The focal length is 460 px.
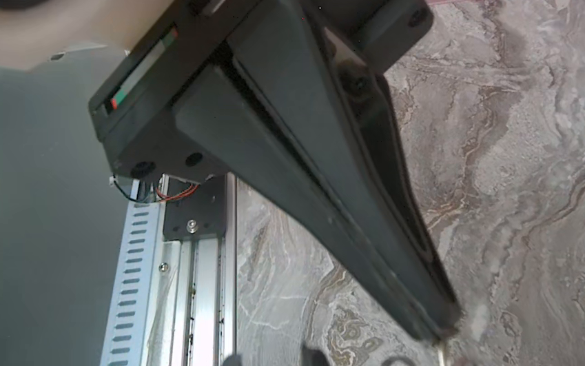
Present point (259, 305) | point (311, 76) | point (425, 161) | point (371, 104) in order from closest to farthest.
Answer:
point (311, 76) → point (371, 104) → point (259, 305) → point (425, 161)

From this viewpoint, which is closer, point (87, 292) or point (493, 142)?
point (87, 292)

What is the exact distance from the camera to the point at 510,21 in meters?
0.681

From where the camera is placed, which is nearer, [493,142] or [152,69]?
[152,69]

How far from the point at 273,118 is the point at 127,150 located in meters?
0.045

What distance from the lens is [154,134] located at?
129 mm

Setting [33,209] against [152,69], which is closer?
[152,69]

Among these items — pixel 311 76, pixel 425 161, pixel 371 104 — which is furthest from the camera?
pixel 425 161

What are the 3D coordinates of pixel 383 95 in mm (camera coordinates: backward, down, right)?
(-146, -27, 28)

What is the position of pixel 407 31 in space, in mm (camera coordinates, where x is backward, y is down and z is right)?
(-151, -48, 38)

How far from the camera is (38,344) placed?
0.477 m

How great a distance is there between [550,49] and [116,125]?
673mm

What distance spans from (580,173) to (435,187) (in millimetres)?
157

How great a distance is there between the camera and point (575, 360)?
0.435 metres

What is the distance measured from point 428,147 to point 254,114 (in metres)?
0.489

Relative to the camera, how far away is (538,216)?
50.9cm

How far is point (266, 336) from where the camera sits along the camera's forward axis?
46.5cm

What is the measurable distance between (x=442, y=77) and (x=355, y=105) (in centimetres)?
53.5

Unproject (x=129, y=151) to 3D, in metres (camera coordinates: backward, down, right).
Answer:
(-0.129, -0.009, -0.046)

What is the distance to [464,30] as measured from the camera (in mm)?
680

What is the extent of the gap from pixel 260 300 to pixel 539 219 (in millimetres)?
299

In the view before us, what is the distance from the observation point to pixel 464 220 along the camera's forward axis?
1.684ft

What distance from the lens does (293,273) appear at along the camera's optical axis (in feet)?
1.630
